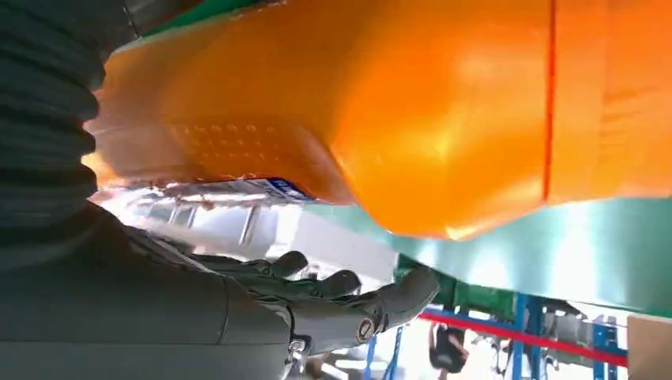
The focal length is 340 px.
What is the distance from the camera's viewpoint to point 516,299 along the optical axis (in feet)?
7.105

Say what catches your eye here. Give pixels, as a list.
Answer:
- bottle [396, 111]
